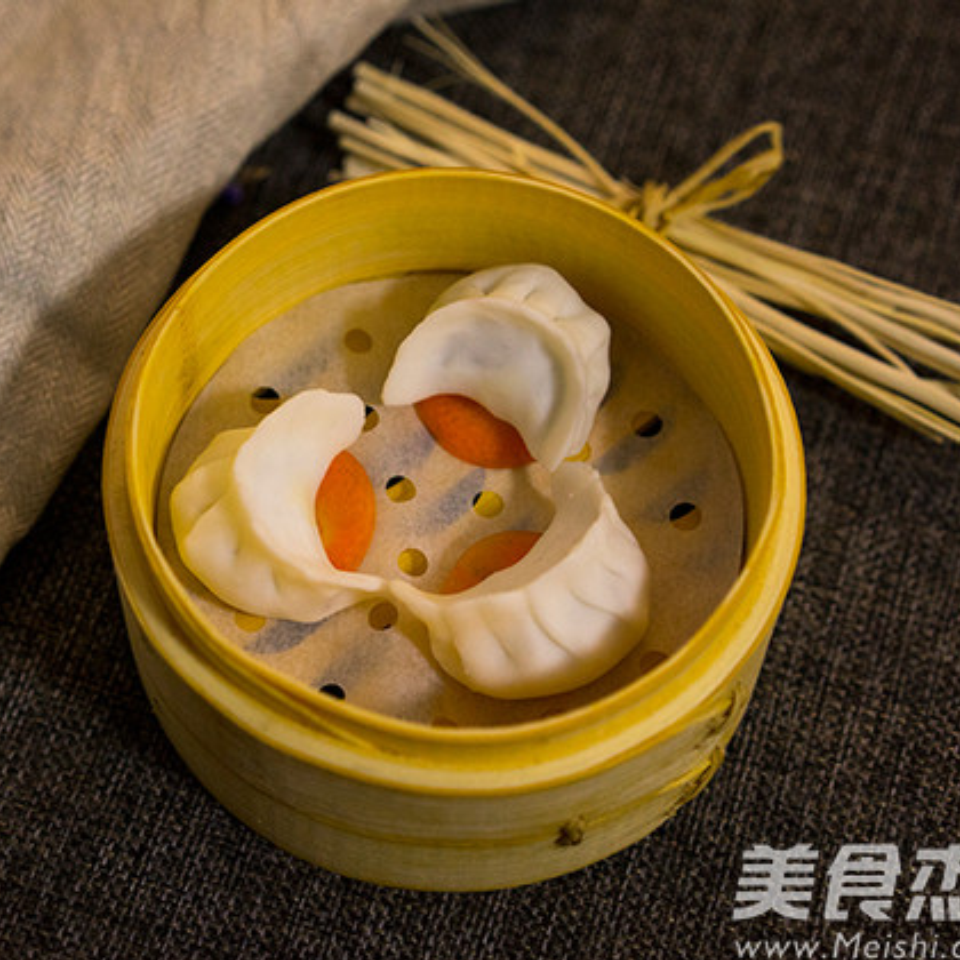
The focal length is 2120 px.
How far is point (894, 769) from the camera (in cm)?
57.4
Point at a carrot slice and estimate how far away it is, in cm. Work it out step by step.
Position in the image: (346, 513)
Endpoints: (344, 453), (346, 570)
Span in pixels = sqrt((346 - 344)^2 + (570 - 453)^2) = 117 px
Physical span: about 3.0 cm
Depth = focal length * physical span / span in pixels = 2120 * 3.0 / 117 = 54.4 cm
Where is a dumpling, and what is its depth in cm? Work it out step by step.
Position in the image: (545, 602)
Endpoints: (451, 675), (632, 533)
Span in pixels = sqrt((632 - 451)^2 + (675 - 533)^2) = 230 px
Physical span: about 5.6 cm
Depth = focal length * physical span / span in pixels = 2120 * 5.6 / 230 = 51.6 cm
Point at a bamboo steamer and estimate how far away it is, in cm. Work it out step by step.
Position in the image: (392, 760)
Endpoints: (446, 170), (453, 883)
Span in pixels = sqrt((453 - 446)^2 + (883 - 170)^2) = 713 px
Physical span: about 17.4 cm
Depth = focal length * physical span / span in pixels = 2120 * 17.4 / 713 = 51.7 cm
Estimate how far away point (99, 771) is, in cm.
57.2
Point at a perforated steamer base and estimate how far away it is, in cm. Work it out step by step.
Position in the image: (465, 501)
Endpoints: (168, 465), (739, 538)
Span in pixels = sqrt((739 - 168)^2 + (538 - 465)^2) = 576 px
Physical span: about 15.2 cm
Depth = focal length * physical span / span in pixels = 2120 * 15.2 / 576 = 55.9 cm
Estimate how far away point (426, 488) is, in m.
0.56
